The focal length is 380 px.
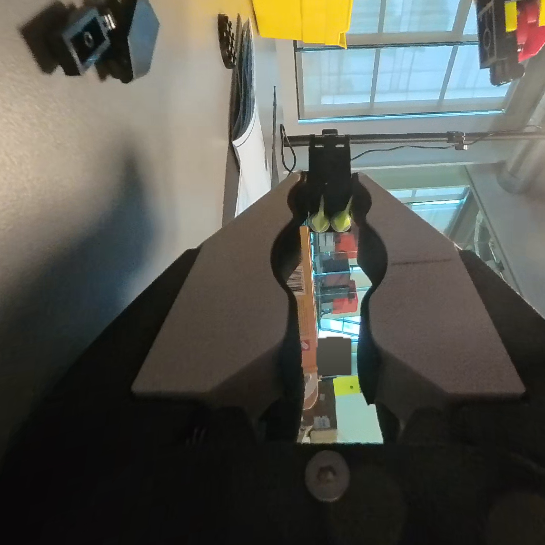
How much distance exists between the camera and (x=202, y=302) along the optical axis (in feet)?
0.284

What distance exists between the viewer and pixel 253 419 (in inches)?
3.14

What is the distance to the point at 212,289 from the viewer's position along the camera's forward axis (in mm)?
89

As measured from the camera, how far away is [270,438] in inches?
4.36

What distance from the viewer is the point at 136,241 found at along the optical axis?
11.2 cm

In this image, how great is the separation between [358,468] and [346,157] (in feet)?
0.337

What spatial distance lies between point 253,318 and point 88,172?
0.049 meters

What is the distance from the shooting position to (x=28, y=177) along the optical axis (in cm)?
7.2

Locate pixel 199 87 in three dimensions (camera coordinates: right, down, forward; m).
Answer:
(-0.033, -0.088, 0.174)

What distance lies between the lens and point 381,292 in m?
0.082

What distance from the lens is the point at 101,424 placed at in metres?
0.069

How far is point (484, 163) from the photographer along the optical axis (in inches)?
135.05

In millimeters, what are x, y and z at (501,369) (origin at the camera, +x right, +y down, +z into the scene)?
(41, 17, 66)

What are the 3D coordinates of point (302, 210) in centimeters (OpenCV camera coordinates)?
(1.0, -2.1, 12.1)
